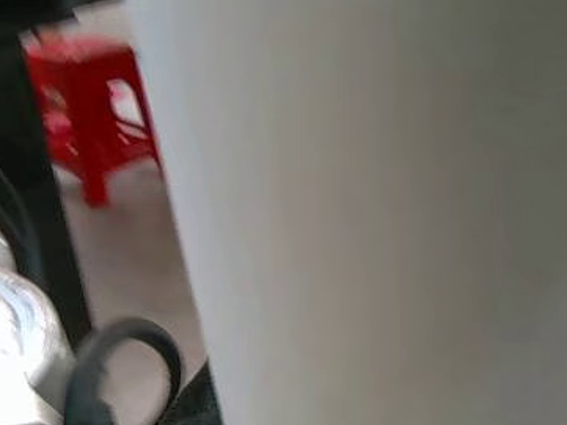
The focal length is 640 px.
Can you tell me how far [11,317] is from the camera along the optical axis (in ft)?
0.774

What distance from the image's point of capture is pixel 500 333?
0.047 metres

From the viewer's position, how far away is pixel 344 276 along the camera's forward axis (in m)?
0.050

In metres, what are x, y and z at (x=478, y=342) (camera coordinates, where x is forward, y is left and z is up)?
(0.048, -0.015, -0.010)

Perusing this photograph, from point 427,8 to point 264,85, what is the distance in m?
0.013

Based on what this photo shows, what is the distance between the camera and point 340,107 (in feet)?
0.151

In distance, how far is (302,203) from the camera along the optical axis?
0.050 metres

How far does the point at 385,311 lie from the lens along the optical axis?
0.050 metres

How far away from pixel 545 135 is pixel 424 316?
1.7 centimetres

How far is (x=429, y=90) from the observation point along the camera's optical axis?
0.043 m

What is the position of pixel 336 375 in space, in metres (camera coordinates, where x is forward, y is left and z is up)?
(0.054, -0.005, -0.014)

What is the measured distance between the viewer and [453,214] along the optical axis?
45 mm

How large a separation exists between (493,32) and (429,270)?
18 mm
